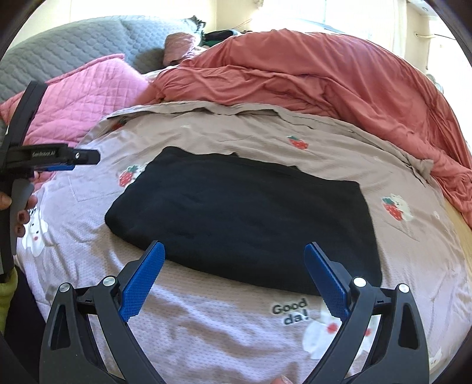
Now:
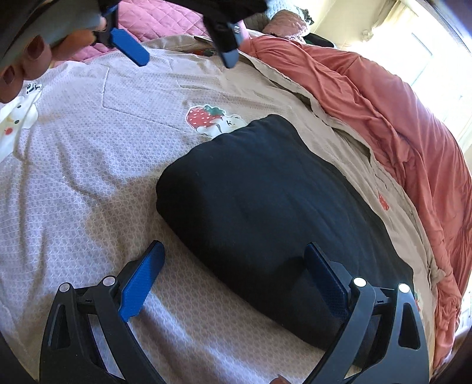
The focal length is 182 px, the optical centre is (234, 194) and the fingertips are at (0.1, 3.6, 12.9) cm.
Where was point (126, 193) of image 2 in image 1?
[101, 233]
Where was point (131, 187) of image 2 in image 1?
[102, 229]
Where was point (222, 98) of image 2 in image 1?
[135, 157]
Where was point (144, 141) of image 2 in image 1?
[102, 208]
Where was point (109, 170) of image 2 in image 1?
[92, 228]
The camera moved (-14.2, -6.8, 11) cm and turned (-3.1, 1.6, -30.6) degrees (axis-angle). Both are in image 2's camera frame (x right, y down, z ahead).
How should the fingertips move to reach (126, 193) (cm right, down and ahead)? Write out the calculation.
Same point in image 1: (101, 233)
Lens distortion: too large to triangulate
Estimated depth ≈ 11.3 cm
Right of the camera ≈ -7.7 cm
Down from the camera ≈ 0.0 cm
Offset = (right, down, depth) - fingertips = (-7.7, 0.0, 11.3) - (0.1, 3.6, 12.9) = (-7.8, -3.6, -1.6) cm
Between the fingers? no
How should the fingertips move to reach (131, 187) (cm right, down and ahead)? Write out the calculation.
Same point in image 1: (102, 229)
Lens distortion: too large to triangulate
Estimated depth ≈ 11.7 cm
Right of the camera ≈ -7.5 cm
Down from the camera ≈ -0.5 cm
Offset = (right, down, depth) - fingertips = (-7.5, -0.5, 11.7) - (0.1, 3.6, 12.9) = (-7.6, -4.1, -1.2) cm
Between the fingers? no
